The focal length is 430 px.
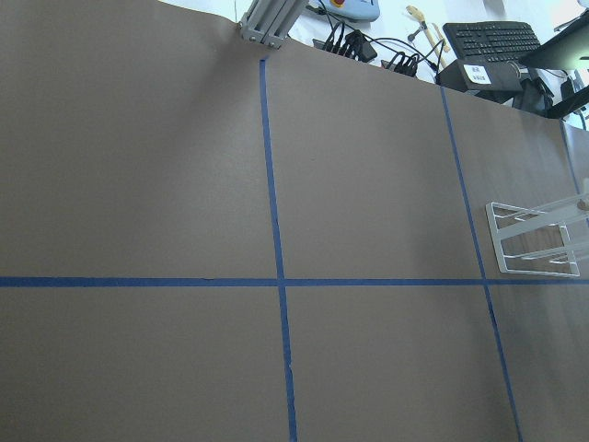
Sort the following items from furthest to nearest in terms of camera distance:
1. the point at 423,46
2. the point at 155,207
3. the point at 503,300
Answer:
the point at 423,46 > the point at 503,300 > the point at 155,207

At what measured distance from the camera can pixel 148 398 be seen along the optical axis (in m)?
0.437

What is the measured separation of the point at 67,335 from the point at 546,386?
741 mm

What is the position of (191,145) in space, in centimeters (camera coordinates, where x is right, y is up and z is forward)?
(-13.3, 10.1, 55.3)

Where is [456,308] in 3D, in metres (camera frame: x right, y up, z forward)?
(0.259, -0.135, 0.685)

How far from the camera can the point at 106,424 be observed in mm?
412

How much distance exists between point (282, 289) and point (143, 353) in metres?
0.181

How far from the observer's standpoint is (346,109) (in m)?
0.709

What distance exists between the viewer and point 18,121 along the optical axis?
1.516 feet

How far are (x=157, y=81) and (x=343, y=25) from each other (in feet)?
1.603

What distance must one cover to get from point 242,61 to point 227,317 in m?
0.375

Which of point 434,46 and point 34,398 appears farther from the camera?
point 434,46

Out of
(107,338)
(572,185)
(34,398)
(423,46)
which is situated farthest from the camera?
(423,46)

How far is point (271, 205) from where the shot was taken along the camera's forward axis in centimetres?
58.1

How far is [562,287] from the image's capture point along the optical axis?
2.757ft

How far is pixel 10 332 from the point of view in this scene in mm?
400

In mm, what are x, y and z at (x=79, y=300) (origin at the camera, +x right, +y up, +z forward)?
(-219, -79, 435)

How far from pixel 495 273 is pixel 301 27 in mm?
601

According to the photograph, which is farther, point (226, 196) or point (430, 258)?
point (430, 258)

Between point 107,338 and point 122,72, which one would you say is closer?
point 107,338

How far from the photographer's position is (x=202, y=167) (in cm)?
55.0

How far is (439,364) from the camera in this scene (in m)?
0.631

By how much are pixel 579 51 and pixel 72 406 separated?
3.996ft
